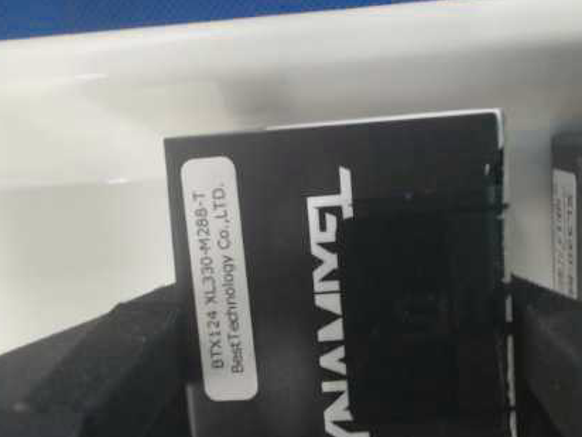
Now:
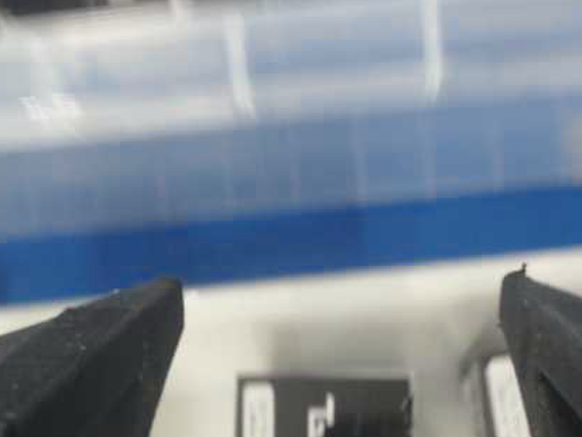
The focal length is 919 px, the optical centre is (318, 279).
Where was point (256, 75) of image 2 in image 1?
out of view
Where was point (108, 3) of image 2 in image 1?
out of view
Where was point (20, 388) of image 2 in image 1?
on the gripper
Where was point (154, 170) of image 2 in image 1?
out of view
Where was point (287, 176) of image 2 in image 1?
out of view
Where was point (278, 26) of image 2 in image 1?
out of view
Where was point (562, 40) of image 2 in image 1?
out of view
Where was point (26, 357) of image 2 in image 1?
on the gripper
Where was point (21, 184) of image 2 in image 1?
out of view
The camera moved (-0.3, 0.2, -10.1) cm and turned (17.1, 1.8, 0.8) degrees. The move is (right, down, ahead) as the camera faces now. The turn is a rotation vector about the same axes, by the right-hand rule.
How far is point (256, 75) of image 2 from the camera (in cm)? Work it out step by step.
In image 1: out of view, so can't triangulate
Depth ≈ 14.6 cm
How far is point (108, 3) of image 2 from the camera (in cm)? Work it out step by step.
In image 1: out of view, so can't triangulate
Depth ≈ 26.1 cm
